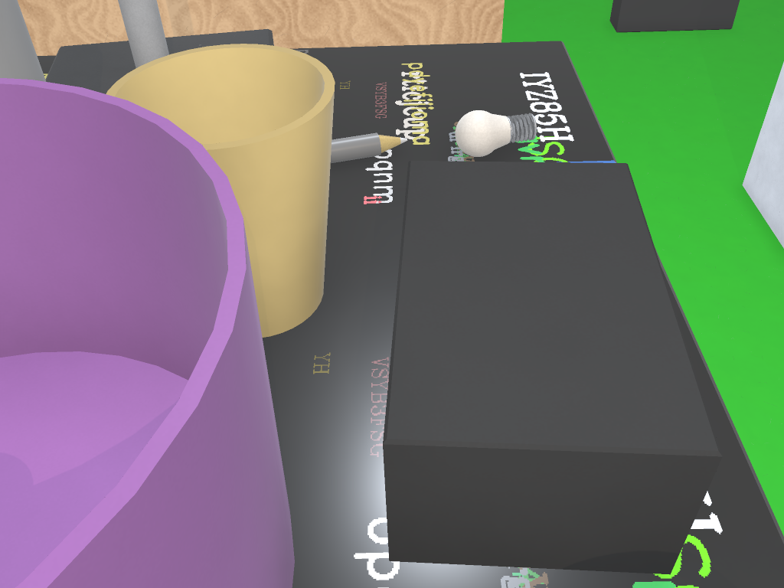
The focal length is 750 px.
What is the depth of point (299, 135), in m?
0.199
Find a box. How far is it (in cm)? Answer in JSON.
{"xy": [538, 376], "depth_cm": 16.6}
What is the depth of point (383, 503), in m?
0.199
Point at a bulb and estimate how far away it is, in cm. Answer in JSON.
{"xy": [492, 132], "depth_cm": 31.6}
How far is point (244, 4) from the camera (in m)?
0.707
